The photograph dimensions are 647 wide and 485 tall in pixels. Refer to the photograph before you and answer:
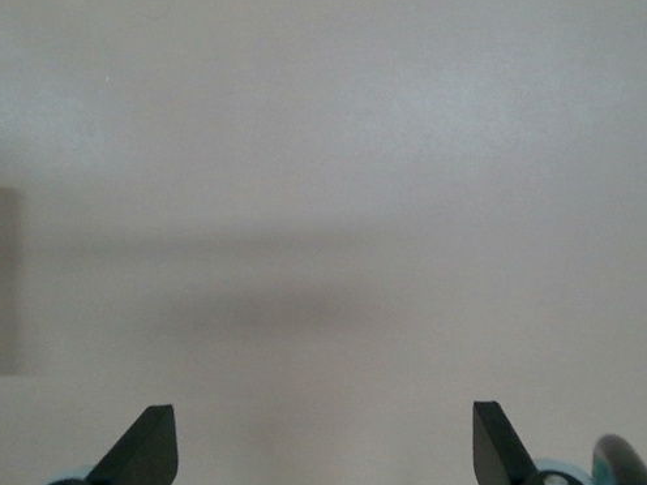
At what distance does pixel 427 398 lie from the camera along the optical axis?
652 mm

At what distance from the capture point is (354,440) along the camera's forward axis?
673 mm

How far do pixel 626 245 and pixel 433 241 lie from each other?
23.7cm

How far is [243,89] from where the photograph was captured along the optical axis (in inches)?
24.08

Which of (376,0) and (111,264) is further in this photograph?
(111,264)

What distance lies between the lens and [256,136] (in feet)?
2.032

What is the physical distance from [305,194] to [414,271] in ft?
0.541

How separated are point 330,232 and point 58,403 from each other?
0.441m

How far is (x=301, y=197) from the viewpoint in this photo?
0.626 metres

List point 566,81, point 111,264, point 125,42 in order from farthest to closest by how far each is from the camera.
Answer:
point 111,264
point 125,42
point 566,81

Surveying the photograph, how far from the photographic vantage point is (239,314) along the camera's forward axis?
0.660 metres

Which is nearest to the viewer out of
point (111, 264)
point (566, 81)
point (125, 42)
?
point (566, 81)

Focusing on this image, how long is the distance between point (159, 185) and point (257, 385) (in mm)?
286

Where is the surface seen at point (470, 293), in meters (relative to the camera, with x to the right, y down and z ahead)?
(0.184, 0.065, 0.623)

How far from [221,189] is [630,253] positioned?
51.1 centimetres

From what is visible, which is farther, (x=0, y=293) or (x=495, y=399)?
(x=0, y=293)

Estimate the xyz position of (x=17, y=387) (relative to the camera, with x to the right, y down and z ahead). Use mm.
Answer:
(-412, 196, 713)

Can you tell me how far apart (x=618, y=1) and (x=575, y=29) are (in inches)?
2.22

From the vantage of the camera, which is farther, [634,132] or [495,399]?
[495,399]

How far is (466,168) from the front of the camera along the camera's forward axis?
0.598 meters

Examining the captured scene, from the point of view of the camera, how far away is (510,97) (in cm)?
57.8

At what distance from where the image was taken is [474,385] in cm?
64.2

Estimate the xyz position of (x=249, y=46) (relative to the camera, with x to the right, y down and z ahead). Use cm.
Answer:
(-8.7, -23.5, 60.2)
